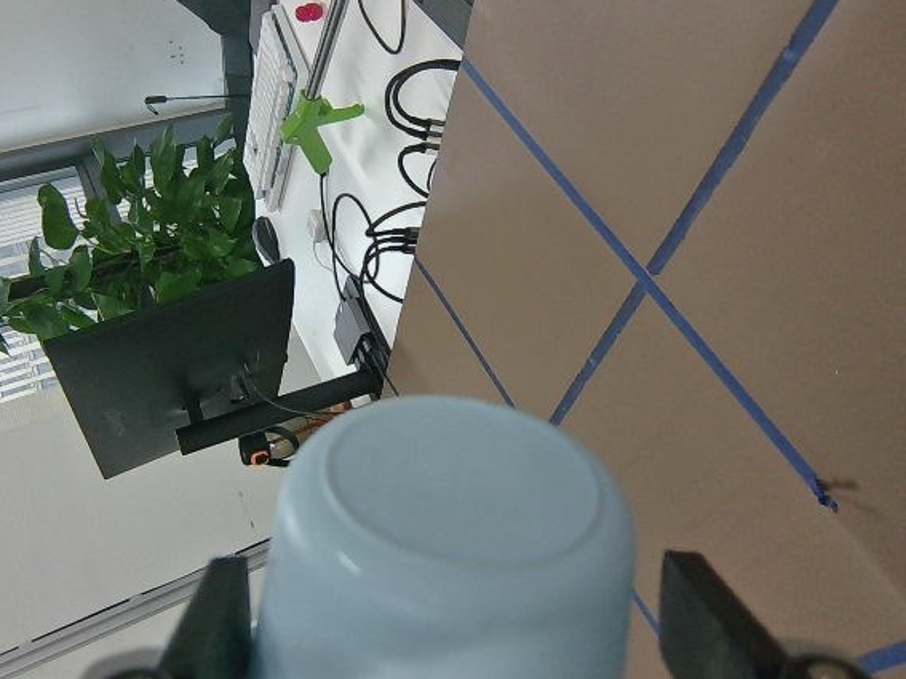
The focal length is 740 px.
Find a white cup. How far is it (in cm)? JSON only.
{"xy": [453, 548], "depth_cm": 11.4}
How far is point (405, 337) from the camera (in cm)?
87.2
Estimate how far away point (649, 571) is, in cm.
13.7
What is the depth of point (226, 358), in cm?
106.6
